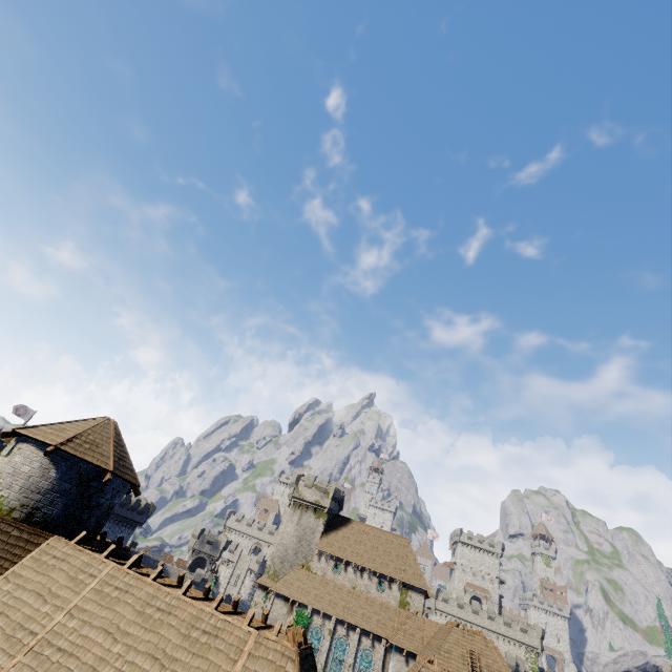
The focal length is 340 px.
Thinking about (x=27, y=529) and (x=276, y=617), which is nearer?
(x=27, y=529)

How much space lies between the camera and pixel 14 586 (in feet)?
37.7

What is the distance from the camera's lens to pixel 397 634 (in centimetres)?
3609

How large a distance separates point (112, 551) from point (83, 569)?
3.47 ft

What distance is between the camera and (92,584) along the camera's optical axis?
11734 millimetres

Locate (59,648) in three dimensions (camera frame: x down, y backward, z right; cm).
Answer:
(933, -1004, -827)

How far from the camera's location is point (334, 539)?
48125 millimetres

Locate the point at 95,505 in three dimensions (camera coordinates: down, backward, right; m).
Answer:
(7.56, -14.98, -10.74)

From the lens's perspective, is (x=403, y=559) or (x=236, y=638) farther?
(x=403, y=559)

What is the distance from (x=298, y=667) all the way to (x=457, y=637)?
28.6 meters

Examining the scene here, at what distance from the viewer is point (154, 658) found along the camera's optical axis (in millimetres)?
10023

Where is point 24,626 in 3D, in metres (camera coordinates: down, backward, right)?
(9.03, -10.45, -9.69)

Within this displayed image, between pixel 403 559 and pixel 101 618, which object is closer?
pixel 101 618

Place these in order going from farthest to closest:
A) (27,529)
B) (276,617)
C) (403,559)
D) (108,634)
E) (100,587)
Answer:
1. (403,559)
2. (276,617)
3. (27,529)
4. (100,587)
5. (108,634)

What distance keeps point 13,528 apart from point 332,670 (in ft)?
132

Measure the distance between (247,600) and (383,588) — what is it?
42.3 meters

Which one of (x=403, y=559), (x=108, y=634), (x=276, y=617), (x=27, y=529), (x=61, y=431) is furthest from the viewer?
(x=403, y=559)

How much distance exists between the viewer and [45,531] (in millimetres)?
13445

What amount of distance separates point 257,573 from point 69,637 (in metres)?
75.5

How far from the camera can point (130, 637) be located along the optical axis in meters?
10.4

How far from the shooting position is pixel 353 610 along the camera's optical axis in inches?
1585

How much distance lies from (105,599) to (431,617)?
83.6 m

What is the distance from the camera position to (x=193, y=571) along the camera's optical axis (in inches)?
2530
